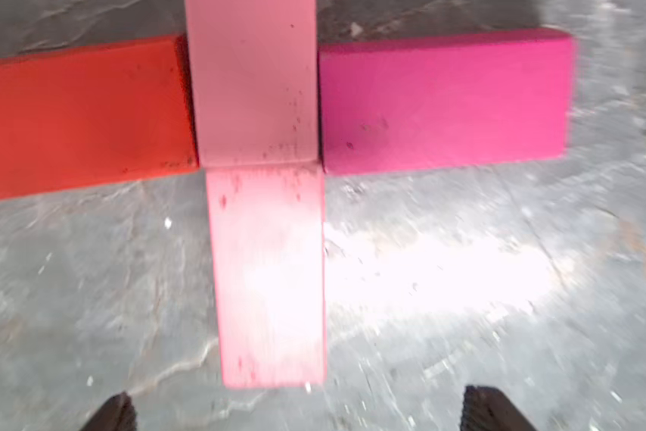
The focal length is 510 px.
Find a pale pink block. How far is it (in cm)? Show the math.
Pixel: (267, 273)
Edges: (264, 166), (275, 387)
Apparent span = √((275 - 264)² + (387 - 166)²) = 221 px
Real span ≈ 5.9 cm
Distance = focal length · real span / apparent span = 510 · 5.9 / 221 = 13.6 cm
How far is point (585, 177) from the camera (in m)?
0.143
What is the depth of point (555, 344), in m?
0.159
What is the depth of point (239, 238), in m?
0.127
